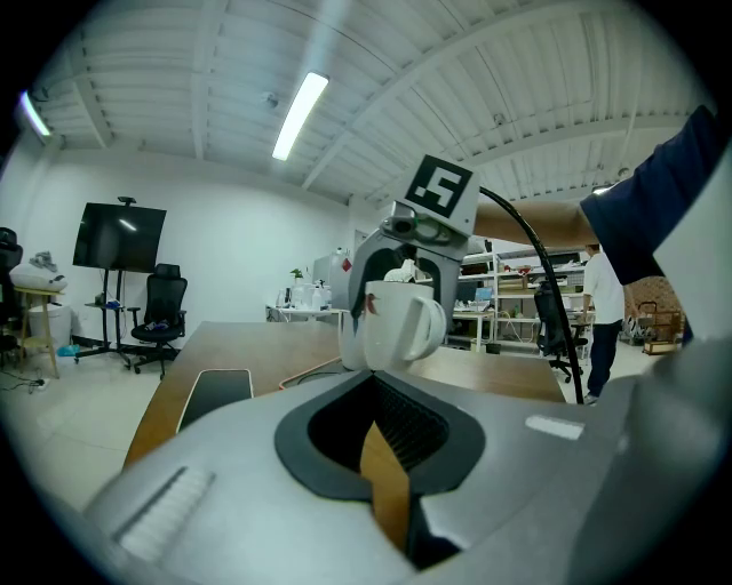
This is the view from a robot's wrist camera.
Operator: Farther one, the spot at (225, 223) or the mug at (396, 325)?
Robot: spot at (225, 223)
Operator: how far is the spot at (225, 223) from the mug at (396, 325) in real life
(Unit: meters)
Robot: 2.937
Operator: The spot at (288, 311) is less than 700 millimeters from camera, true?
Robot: no
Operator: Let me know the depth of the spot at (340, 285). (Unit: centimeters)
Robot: 242.9
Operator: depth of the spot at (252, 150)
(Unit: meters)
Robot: 1.871
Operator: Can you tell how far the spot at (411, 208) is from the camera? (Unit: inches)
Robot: 6.5
